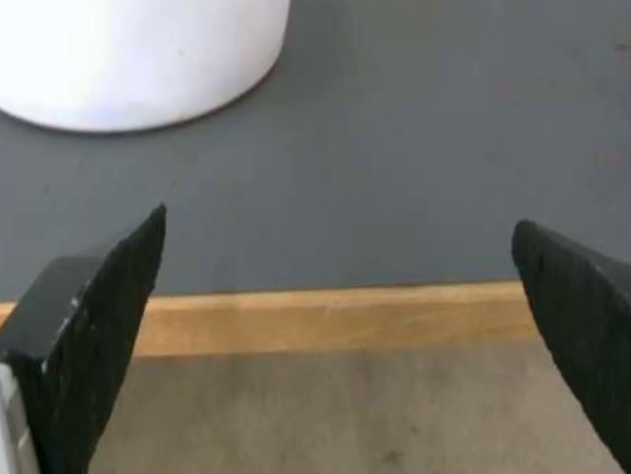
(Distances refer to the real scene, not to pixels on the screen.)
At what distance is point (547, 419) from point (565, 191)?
98.7 centimetres

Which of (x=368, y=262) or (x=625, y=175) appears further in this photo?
(x=625, y=175)

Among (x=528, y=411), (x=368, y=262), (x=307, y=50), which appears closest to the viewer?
(x=368, y=262)

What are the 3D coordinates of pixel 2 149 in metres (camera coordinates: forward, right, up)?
(0.203, -0.144, 0.030)

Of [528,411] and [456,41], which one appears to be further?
[528,411]

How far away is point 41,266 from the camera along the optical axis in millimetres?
164

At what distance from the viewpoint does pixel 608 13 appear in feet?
1.22

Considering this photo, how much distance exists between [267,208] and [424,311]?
7.3 cm

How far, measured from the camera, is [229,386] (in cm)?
106.3

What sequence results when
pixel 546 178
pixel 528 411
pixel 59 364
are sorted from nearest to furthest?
1. pixel 59 364
2. pixel 546 178
3. pixel 528 411

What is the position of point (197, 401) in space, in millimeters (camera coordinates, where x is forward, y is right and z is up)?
(1029, -270, -282)

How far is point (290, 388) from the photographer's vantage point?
3.508 feet

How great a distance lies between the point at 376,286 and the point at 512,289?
55 mm

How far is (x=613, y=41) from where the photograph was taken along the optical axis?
338 mm

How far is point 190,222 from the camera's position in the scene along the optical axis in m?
0.19

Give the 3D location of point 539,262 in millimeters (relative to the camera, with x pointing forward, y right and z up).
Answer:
(113, 55, -5)

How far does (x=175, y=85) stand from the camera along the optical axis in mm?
204

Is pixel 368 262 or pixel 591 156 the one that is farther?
pixel 591 156

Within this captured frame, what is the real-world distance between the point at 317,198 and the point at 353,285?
0.137 ft

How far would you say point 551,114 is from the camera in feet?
0.88

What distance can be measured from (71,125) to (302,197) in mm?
109

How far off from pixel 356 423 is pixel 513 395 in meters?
0.39

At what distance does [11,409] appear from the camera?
0.238ft
